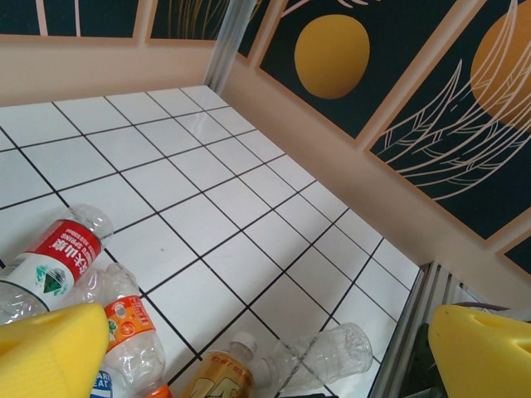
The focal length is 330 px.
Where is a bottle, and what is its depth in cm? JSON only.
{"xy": [37, 279], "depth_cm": 31.3}
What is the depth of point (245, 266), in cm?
51.1
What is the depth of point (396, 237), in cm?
78.8
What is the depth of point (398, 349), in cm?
52.2
